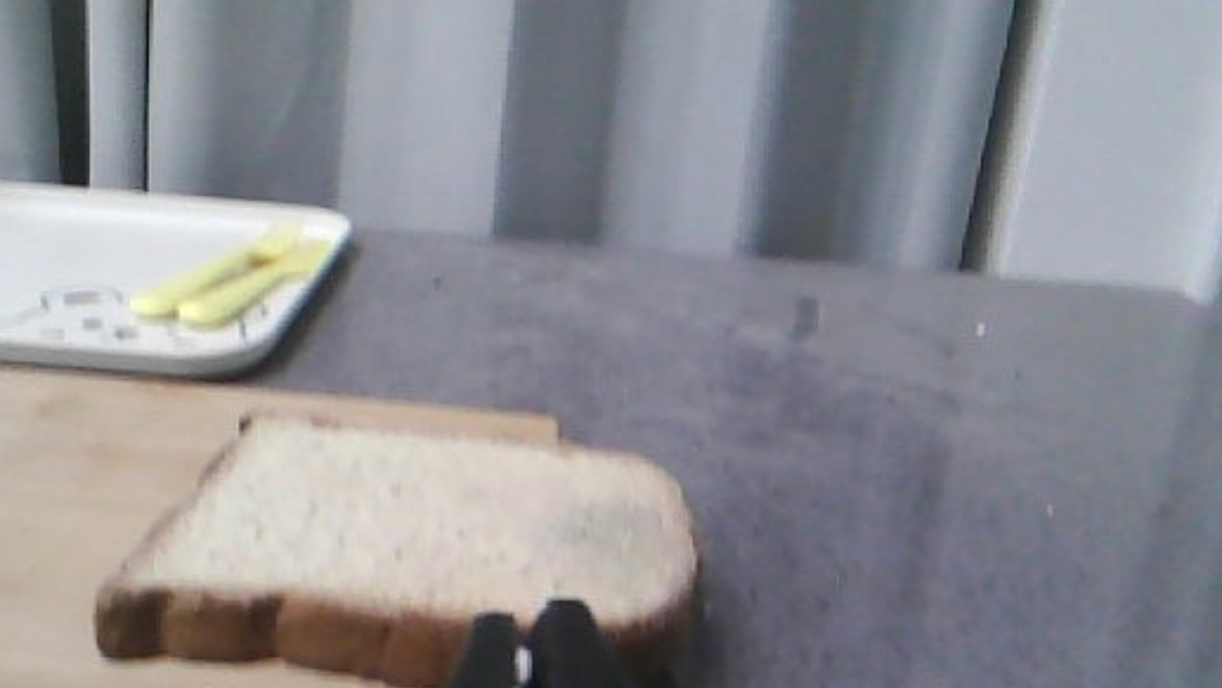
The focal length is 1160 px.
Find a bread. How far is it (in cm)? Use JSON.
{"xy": [325, 547], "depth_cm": 29.2}
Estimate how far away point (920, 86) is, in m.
0.735
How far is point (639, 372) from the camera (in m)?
0.527
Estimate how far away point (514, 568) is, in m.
0.288
